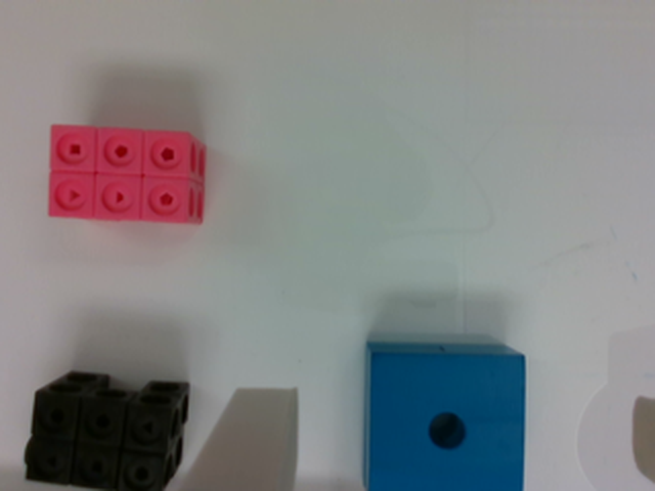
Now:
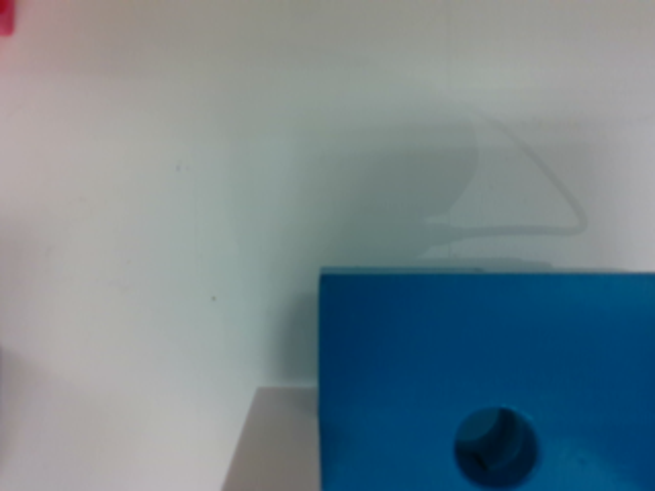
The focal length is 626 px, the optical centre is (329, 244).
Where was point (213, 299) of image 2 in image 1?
[301, 358]
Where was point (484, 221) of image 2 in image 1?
[446, 319]
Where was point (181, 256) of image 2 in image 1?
[285, 336]
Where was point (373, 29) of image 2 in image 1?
[388, 218]
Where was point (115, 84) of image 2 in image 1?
[254, 247]
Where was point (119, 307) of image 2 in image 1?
[253, 362]
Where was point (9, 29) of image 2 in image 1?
[201, 219]
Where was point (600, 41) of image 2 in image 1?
[510, 224]
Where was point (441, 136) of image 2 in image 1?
[423, 273]
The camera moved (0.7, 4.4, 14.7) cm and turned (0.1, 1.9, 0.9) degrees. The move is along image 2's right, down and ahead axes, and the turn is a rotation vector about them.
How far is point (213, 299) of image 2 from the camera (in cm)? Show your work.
Match in image 1: (301, 358)
Lens distortion: small
With the camera's turn undone = (301, 358) rotated by (-0.1, -1.9, -0.9) degrees = (282, 360)
Disparity in x = 282 - 213 = 69 px
Pixels from centre = 282 - 329 = -47 px
Depth = (focal length * move right - pixels from centre * move ahead) / disparity = (626 * 0.7 - (-47) * 14.7) / 69 = (438.2 - (-690.9)) / 69 = 1129.1 / 69 = 16.4 cm
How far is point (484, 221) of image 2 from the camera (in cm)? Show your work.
Match in image 1: (446, 319)
Lens distortion: small
With the camera's turn undone = (446, 319) rotated by (-0.1, -1.9, -0.9) degrees = (426, 318)
Disparity in y = 318 - 221 = 97 px
Pixels from centre = 318 - 244 = 74 px
Depth = (focal length * move down - pixels from centre * move ahead) / disparity = (626 * 4.4 - 74 * 14.7) / 97 = (2754.4 - 1087.8) / 97 = 1666.6 / 97 = 17.2 cm
